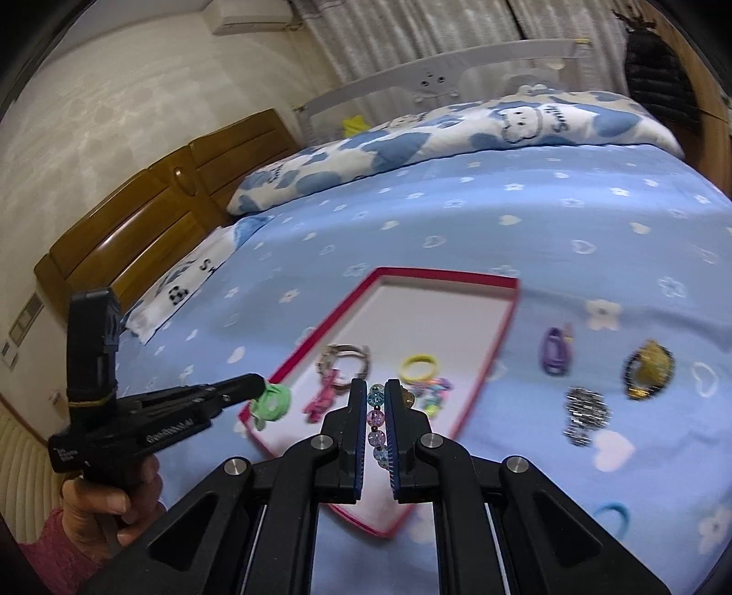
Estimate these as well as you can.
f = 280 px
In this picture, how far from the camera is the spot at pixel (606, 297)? 238 mm
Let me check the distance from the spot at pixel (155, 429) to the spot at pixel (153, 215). 1352 mm
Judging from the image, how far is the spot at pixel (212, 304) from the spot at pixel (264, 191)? 799 mm
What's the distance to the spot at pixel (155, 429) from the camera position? 108 mm
